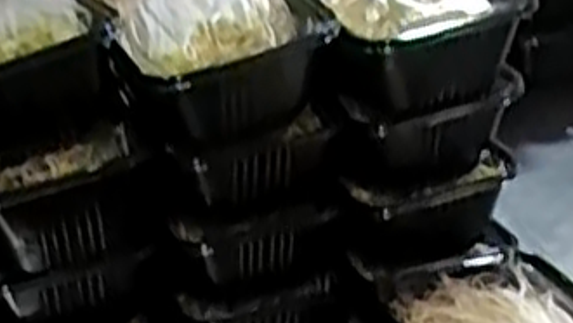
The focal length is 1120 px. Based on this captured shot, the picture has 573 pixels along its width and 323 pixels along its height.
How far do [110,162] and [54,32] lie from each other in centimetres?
8.0

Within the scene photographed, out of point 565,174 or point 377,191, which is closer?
point 377,191

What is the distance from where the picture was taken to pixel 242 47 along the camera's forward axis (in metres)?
0.633

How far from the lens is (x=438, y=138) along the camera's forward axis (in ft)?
2.317

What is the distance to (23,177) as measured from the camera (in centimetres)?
61.7

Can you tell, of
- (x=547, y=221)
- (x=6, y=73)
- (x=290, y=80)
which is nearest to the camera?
(x=6, y=73)

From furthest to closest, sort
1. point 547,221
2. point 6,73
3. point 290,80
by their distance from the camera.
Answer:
point 547,221 > point 290,80 > point 6,73

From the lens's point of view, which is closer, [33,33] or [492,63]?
[33,33]

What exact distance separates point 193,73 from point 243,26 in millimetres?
51

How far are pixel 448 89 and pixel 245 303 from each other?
184 millimetres

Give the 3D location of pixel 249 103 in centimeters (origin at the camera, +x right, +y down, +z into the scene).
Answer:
(-2.1, -3.3, 64.2)

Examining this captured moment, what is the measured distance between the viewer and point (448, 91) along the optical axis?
0.690 m

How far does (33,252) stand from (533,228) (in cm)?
55.3

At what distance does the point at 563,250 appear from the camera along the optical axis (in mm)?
995

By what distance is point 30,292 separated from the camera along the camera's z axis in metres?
0.642

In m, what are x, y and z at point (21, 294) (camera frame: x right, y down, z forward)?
(-0.152, 0.076, 0.639)

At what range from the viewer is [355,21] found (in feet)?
2.264

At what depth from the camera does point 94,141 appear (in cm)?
63.3

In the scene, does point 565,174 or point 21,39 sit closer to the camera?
point 21,39

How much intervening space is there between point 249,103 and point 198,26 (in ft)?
0.169

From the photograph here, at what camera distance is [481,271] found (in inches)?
28.75

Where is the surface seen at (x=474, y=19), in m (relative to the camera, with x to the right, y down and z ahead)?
(0.110, -0.083, 0.670)

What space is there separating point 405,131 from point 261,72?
0.361 feet
